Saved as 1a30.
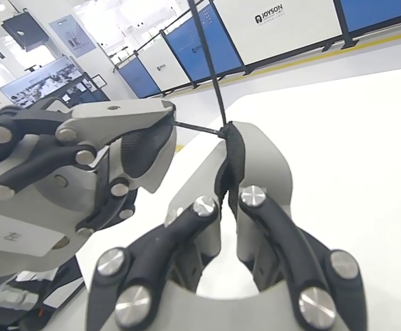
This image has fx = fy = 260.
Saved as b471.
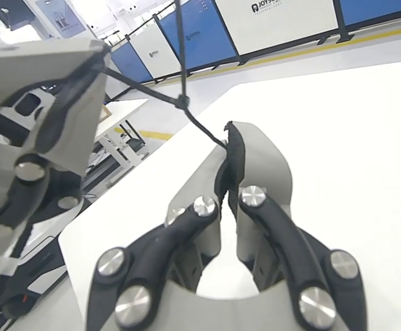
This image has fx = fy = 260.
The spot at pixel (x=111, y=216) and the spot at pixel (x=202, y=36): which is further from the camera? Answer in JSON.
{"result": "spot at pixel (x=202, y=36)"}
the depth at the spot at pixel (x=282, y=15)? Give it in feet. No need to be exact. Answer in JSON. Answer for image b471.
{"result_ft": 7}
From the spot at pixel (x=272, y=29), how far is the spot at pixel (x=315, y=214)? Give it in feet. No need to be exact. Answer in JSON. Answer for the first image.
{"result_ft": 9}
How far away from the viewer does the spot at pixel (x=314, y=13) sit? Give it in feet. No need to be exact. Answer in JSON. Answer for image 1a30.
{"result_ft": 6}
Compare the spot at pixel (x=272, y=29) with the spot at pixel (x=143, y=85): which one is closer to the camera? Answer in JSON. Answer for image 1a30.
{"result": "spot at pixel (x=272, y=29)"}
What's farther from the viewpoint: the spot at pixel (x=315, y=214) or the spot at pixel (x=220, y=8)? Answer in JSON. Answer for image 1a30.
{"result": "spot at pixel (x=220, y=8)"}
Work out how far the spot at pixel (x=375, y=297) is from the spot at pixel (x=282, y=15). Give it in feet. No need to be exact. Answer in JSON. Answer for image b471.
{"result_ft": 9}
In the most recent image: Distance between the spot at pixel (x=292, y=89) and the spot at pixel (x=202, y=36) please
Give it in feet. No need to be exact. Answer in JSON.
{"result_ft": 10}
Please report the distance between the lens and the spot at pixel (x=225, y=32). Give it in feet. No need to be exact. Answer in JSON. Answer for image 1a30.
{"result_ft": 9}
